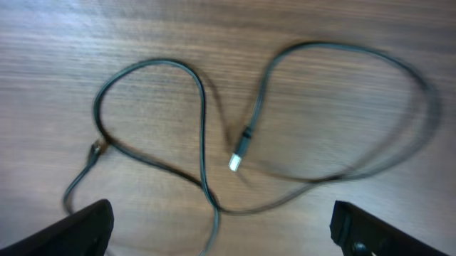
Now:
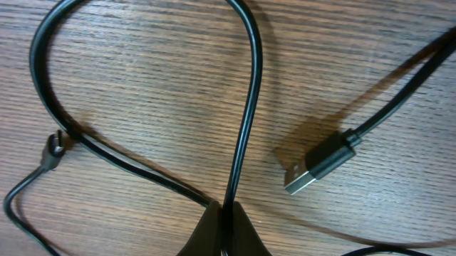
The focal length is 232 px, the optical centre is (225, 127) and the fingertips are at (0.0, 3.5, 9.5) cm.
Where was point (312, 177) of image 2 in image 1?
[238, 157]
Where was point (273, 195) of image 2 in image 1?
[225, 177]
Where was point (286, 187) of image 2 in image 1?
[229, 169]
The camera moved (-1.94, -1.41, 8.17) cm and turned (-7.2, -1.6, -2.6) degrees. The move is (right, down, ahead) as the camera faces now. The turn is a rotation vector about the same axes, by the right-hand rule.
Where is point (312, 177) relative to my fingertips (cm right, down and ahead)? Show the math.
Match in image 1: (238, 157)
Lens distortion: small
Without the rotation = (238, 157) rotated by (7.2, 1.6, 2.6) degrees = (244, 128)
Shift in x = 244 - 312 = -68 px
Pixels from centre = 244 - 225 = 19 px
Depth = (focal length * move right - pixels from centre * move ahead) / shift = (232 * (-1.94) - 19 * 8.17) / (-68) = (-450.08 - 155.23) / (-68) = -605.31 / (-68) = 8.9 cm
Right of the camera = (x - centre x) * depth / focal length = (312 - 225) * 8.9 / 232 = 3.3 cm
Down from the camera = (y - centre y) * depth / focal length = (177 - 127) * 8.9 / 232 = 1.9 cm
Offset = (right, down, depth) - fingertips = (3.3, 1.9, 8.9) - (0.0, 3.5, 9.5) = (3.3, -1.6, -0.6) cm
Between the fingers? maybe
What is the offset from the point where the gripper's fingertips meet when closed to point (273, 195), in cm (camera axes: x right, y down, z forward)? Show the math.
Match in image 1: (225, 177)
Lens distortion: small
Without the rotation = (225, 177) rotated by (7.2, 1.6, 2.6) degrees = (230, 147)
Shift in y = 147 - 195 = -48 px
Pixels from centre = 147 - 127 = 20 px
Depth = (focal length * move down - pixels from centre * move ahead) / shift = (232 * (-1.41) - 20 * 8.17) / (-48) = (-327.12 - 163.4) / (-48) = -490.52 / (-48) = 10.2 cm
Right of the camera = (x - centre x) * depth / focal length = (273 - 225) * 10.2 / 232 = 2.1 cm
Down from the camera = (y - centre y) * depth / focal length = (195 - 127) * 10.2 / 232 = 3.0 cm
Offset = (right, down, depth) - fingertips = (2.1, 3.0, 10.2) - (0.0, 3.5, 9.5) = (2.1, -0.5, 0.7) cm
Between the fingers? maybe
